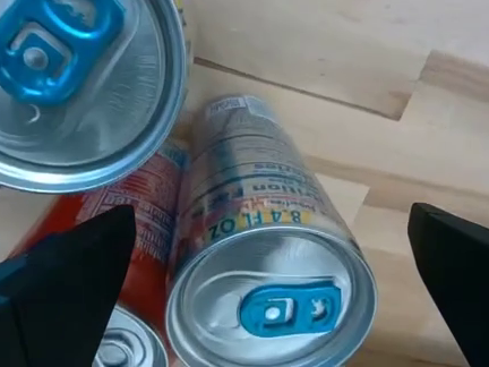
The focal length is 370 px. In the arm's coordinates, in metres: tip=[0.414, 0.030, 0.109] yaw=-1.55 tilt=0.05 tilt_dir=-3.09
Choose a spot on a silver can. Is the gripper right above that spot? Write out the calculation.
Silver can: pixel (272, 303)
Spot straight below the gripper: (278, 226)
Offset right in the picture ≈ -0.003 m
Offset up in the picture ≈ -0.007 m
Picture right, in the arm's axes = (cos(yaw), sin(yaw)) = (cos(-1.55), sin(-1.55)) = (0.021, -1.000)
Picture up, in the arm's axes = (-sin(yaw), cos(yaw)) = (1.000, 0.021)
Move = offset right × picture right + offset up × picture up = -0.003 × (0.021, -1.000) + (-0.007) × (1.000, 0.021) = (-0.007, 0.003) m
Goal = tip + move = (0.414, 0.030) + (-0.007, 0.003) = (0.407, 0.033) m
Length of the move = √((-0.007)² + 0.003²) = 0.008 m
Lined up (within 0.02 m)? 0.008 < 0.02, so yes
